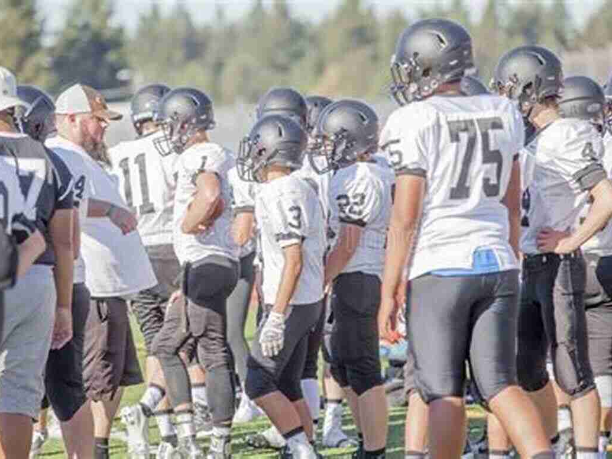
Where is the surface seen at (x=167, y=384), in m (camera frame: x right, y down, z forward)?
(-0.75, 0.84, 18.89)

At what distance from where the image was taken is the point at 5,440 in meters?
14.4

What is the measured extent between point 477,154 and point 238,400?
9756 mm

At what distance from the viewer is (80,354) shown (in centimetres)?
1596

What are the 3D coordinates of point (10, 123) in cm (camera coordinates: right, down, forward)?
(-122, -44, 1442)

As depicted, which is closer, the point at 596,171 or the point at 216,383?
the point at 596,171

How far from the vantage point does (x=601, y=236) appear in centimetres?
1648

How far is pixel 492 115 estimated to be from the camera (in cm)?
1358

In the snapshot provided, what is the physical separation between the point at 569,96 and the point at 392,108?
3707 cm

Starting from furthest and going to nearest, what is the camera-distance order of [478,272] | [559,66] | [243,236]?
[243,236] → [559,66] → [478,272]

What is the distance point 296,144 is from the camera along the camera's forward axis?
1700 centimetres

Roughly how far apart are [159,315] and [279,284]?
3961mm

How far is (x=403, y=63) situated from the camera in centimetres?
1395

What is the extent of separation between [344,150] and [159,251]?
8.28ft

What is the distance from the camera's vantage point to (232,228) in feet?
62.8

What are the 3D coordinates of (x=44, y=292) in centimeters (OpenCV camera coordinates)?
(-106, 26, 1413)

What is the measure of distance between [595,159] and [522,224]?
0.73m

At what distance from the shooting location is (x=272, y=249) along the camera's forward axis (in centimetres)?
1683

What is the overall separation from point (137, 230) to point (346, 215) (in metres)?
1.39

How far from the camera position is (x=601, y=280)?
53.6ft

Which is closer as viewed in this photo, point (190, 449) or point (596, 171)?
point (596, 171)

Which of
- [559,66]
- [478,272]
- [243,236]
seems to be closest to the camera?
[478,272]
